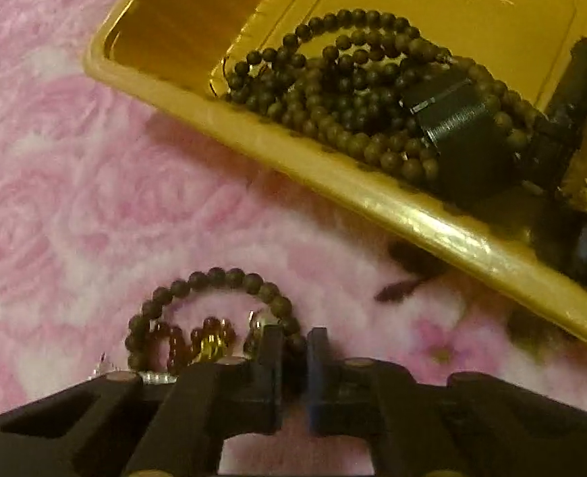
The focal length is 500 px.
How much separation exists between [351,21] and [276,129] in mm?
104

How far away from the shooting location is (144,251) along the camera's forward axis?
0.680 ft

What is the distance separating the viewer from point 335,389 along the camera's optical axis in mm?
100

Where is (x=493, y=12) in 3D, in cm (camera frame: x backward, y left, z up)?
(-20.6, -9.4, 10.5)

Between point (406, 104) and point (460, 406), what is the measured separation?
0.106 meters

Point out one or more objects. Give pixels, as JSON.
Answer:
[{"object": "black band", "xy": [459, 129]}, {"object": "small dark bead bracelet", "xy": [210, 301]}, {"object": "yellow plastic tray", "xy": [147, 73]}, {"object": "long dark bead necklace", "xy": [345, 84]}]

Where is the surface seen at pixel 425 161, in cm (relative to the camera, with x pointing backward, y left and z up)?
(-17.6, -4.8, 2.8)

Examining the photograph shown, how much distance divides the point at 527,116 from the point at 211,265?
13.1 cm

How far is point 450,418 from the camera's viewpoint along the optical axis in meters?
0.083

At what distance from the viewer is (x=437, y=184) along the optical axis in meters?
0.169

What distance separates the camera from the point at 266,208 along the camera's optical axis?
208mm

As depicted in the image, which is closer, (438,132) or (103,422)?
(103,422)

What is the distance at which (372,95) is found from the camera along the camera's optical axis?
199 mm

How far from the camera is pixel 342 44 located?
218 mm

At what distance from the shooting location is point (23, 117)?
1.052 feet

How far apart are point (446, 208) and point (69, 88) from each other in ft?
0.972

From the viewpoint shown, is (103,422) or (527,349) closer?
(103,422)
